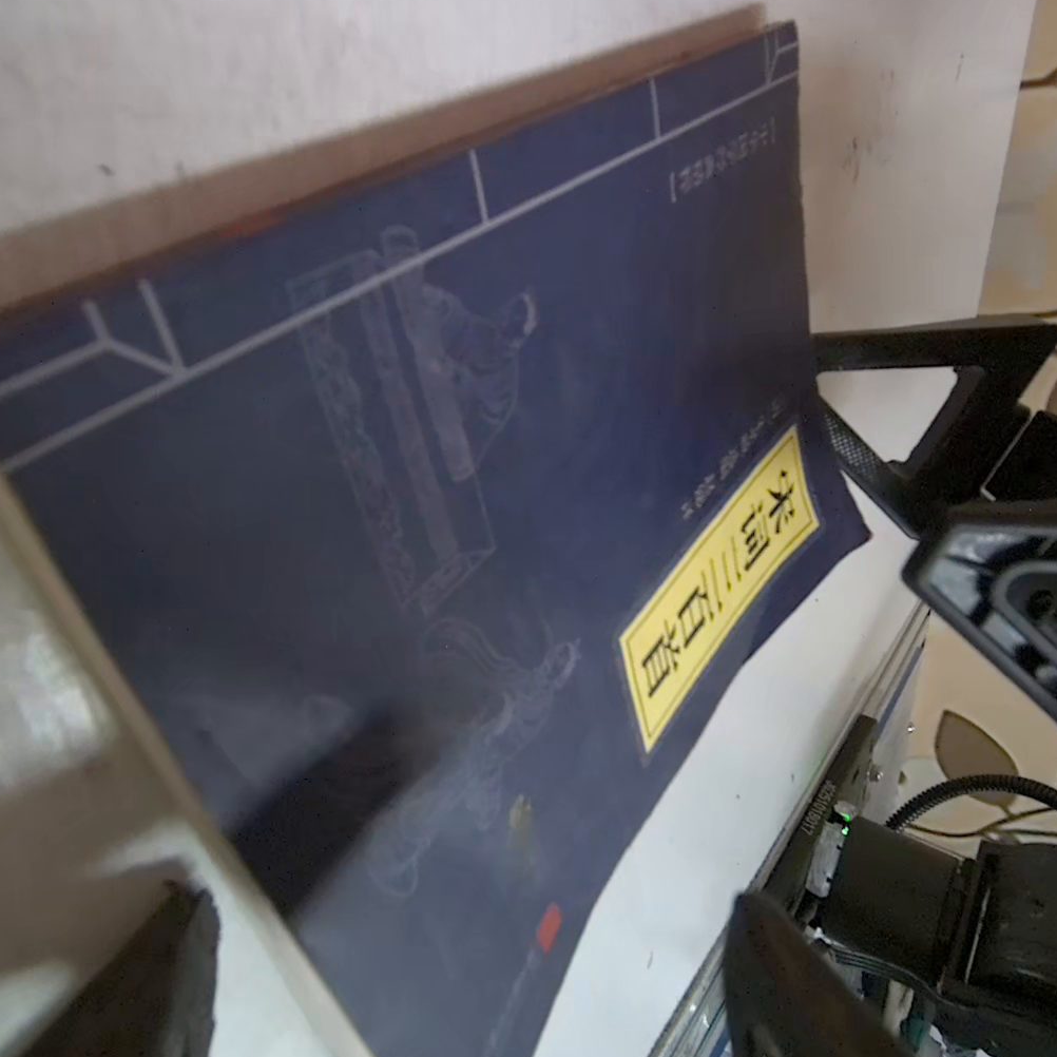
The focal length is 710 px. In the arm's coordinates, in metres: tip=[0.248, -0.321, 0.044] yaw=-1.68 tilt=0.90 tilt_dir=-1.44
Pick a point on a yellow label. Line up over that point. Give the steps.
Yellow label: at (764, 521)
Spot straight below the gripper: (369, 859)
Error right in the picture ≈ 0.132 m
Error up in the picture ≈ 0.024 m
Picture right, in the arm's axes = (cos(yaw), sin(yaw)) = (cos(-1.68), sin(-1.68)) = (-0.109, -0.994)
Picture up, in the arm's axes = (-sin(yaw), cos(yaw)) = (0.994, -0.109)
Move = error right × picture right + error up × picture up = 0.132 × (-0.109, -0.994) + 0.024 × (0.994, -0.109) = (0.009, -0.134) m
Target = tip + move = (0.248, -0.321) + (0.009, -0.134) = (0.257, -0.455) m
Length of the move = √(0.009² + (-0.134)²) = 0.134 m
Already lined up (within 0.02 m)? 0.134 ≥ 0.02, so no
